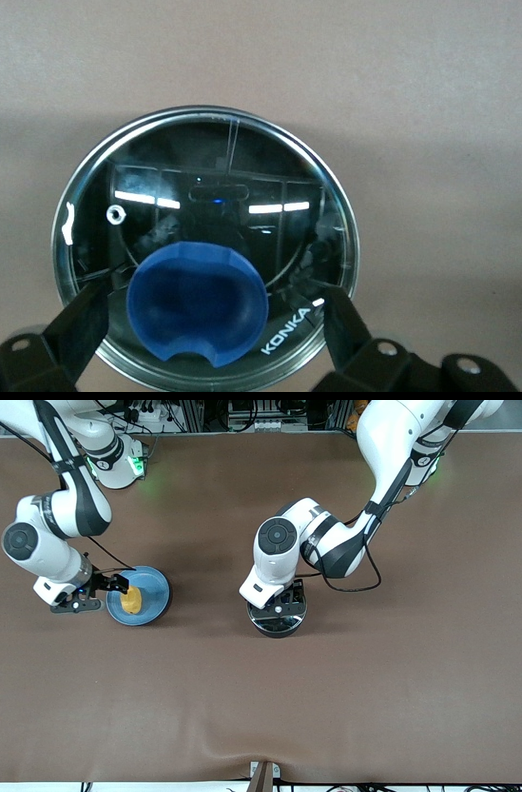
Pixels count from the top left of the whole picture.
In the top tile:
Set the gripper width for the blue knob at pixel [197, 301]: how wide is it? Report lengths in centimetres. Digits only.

6.1

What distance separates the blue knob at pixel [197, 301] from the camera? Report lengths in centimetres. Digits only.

16.0

